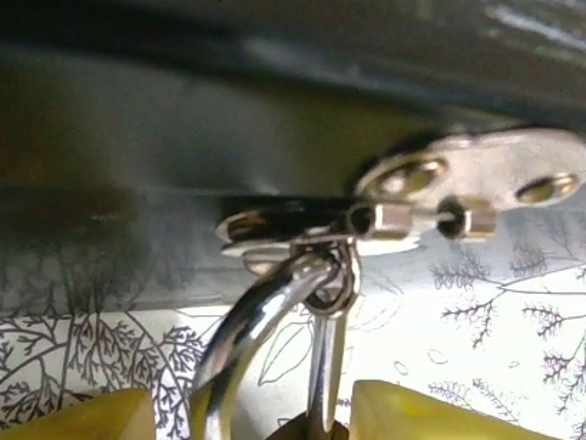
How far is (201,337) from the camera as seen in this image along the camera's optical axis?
0.362 feet

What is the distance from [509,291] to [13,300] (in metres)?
0.138

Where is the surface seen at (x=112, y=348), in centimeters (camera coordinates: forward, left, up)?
(10.0, 3.3, -2.4)

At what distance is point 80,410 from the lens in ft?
0.261

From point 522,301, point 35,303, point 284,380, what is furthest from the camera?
point 522,301

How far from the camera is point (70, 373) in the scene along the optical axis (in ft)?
0.310

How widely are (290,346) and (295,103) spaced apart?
9.6 centimetres

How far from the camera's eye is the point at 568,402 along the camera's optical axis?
16.8cm

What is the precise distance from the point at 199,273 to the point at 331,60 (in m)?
0.053

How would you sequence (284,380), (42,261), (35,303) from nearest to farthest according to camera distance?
(42,261), (35,303), (284,380)

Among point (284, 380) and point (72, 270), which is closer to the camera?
point (72, 270)

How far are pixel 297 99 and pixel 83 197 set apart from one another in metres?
0.020

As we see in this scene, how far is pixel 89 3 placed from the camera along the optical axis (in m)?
0.024

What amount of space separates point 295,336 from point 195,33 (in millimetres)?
103

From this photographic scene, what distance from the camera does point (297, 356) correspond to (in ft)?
0.399

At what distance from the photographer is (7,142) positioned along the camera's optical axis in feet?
0.104

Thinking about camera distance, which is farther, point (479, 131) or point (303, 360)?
point (303, 360)

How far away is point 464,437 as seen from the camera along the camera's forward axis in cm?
7.4

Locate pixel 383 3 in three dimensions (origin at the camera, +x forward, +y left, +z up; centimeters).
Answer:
(3.1, -0.5, 1.2)

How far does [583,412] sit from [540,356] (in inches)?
0.85

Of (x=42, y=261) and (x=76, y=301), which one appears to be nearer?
(x=42, y=261)

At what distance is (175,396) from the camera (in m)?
0.104

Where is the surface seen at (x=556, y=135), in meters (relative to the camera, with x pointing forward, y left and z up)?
(0.041, -0.018, 0.006)
